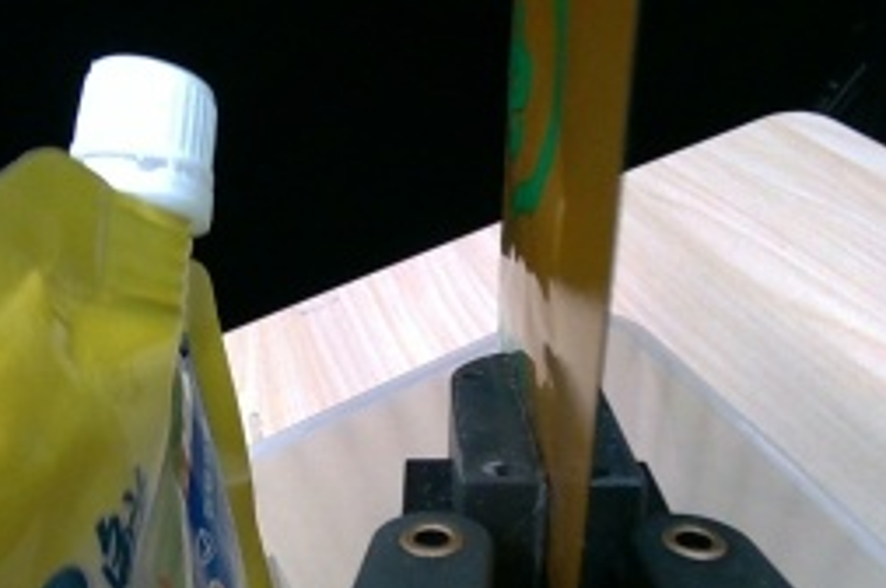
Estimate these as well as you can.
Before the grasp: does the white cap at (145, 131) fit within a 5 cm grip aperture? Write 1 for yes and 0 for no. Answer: 1
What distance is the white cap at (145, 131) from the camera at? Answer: Depth: 10.7 cm.
